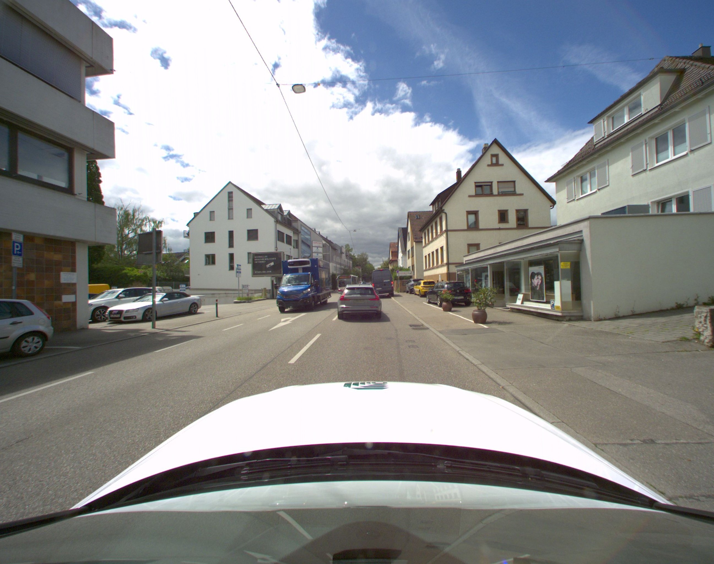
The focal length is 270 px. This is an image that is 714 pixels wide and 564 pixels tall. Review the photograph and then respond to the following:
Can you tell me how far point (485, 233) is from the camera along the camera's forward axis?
76.3ft

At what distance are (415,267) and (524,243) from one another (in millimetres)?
28459

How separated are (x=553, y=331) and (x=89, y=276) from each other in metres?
16.6

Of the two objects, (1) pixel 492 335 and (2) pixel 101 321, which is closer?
(1) pixel 492 335

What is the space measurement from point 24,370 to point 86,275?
7.22 metres

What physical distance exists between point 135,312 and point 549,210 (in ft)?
97.0

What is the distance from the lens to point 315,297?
16.2 m

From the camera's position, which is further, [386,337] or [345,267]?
[345,267]

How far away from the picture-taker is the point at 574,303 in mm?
8399

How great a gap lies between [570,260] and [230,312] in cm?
1685

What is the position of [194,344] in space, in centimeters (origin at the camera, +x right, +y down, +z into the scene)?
(-448, 169, 713)

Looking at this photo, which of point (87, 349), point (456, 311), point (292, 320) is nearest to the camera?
point (87, 349)

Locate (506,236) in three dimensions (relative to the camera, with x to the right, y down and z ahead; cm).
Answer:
(1251, -378, 2317)

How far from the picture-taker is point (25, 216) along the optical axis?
338 inches

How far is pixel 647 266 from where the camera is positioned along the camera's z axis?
791cm

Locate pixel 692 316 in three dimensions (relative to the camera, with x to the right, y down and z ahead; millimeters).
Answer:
(6633, 708, 5358)

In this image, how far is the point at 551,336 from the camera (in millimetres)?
6565

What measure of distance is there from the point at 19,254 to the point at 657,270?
1869 cm

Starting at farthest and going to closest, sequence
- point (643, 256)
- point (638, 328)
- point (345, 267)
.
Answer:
point (345, 267) > point (643, 256) > point (638, 328)

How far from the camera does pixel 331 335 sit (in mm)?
7811

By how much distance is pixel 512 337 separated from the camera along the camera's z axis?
673cm

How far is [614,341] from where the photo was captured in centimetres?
573
